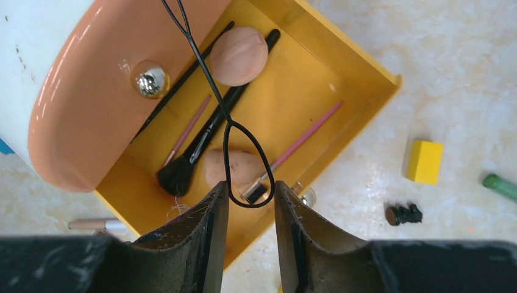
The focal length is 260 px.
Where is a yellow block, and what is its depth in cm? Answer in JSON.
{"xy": [426, 152], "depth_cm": 30.8}
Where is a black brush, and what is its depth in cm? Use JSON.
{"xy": [175, 176], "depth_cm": 26.2}
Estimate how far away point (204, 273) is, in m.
0.08
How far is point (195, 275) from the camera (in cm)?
6.5
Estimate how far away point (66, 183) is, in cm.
17.4
